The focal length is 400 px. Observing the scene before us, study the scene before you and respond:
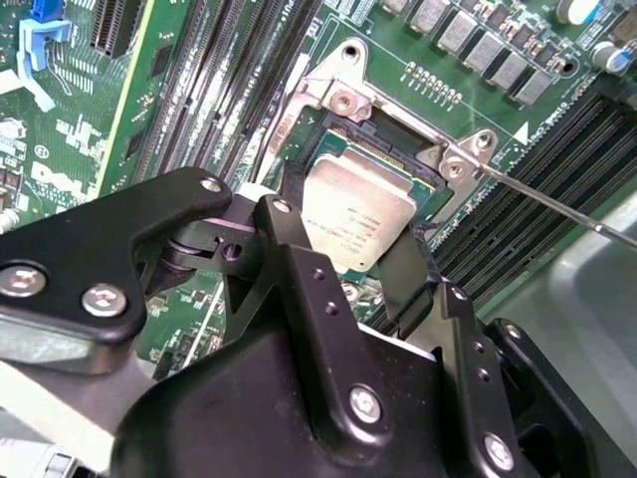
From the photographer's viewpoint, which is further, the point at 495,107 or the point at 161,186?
the point at 495,107

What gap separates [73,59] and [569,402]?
175mm

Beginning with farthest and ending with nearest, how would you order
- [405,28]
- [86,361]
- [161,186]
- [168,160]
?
[168,160] → [405,28] → [161,186] → [86,361]

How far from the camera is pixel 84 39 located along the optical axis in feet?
0.41

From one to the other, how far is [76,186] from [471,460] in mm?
162

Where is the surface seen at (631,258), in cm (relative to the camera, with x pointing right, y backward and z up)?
(11.7, -14.4, -0.8)

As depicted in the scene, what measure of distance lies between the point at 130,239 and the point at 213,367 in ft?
0.10

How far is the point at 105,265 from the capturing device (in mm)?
67

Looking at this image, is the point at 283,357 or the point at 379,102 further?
the point at 379,102

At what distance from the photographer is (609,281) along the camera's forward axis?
0.15 metres

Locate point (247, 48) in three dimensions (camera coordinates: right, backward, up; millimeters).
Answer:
(-22, -124, 59)

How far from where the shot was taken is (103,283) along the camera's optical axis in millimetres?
64

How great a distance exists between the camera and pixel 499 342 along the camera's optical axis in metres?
0.11

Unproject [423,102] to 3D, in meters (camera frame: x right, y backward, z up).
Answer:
(0.036, -0.132, 0.045)

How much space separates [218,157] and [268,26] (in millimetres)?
48

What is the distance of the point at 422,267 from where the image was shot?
127 millimetres

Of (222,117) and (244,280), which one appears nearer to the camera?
(244,280)

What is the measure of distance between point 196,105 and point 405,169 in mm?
76

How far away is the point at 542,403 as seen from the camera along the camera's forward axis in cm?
9.6

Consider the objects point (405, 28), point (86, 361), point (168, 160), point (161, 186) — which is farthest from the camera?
point (168, 160)

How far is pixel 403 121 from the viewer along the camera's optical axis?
0.13 meters

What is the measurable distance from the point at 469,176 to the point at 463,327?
0.07 m

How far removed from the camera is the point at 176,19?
0.11 meters
